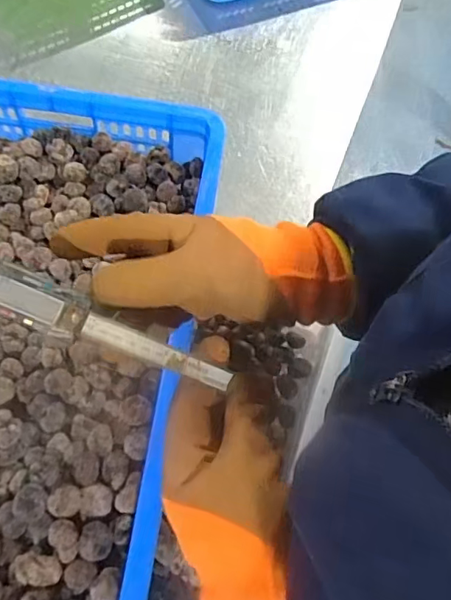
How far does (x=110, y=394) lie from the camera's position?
1.662ft

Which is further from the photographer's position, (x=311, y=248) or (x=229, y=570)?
(x=311, y=248)

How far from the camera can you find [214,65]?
0.857 metres

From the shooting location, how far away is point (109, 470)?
1.550ft

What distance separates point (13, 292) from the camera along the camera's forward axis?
0.985ft

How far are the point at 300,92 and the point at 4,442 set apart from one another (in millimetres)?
691

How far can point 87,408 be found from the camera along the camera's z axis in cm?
49.3

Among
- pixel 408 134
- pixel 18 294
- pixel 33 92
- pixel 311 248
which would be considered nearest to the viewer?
pixel 18 294

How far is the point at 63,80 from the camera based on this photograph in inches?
32.95

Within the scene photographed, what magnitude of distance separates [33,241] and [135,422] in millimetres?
238

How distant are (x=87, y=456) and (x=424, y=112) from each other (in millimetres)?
1725

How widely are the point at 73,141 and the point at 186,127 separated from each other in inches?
5.44

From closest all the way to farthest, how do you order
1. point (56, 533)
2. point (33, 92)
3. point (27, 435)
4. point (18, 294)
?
point (18, 294) → point (56, 533) → point (27, 435) → point (33, 92)

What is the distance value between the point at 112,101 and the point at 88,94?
0.028 meters

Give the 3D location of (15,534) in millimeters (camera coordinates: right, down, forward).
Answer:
(-171, 188, 455)

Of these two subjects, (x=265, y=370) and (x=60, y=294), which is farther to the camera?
(x=265, y=370)

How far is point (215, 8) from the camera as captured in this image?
92.4cm

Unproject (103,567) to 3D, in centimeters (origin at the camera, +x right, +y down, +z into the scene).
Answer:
(-9.6, 20.6, 44.3)

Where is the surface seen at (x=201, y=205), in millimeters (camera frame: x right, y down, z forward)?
(-26, -103, 552)

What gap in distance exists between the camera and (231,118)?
2.719ft

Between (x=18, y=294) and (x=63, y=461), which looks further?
(x=63, y=461)

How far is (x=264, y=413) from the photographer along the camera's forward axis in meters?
0.356

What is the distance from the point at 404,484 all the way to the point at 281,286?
0.181 metres
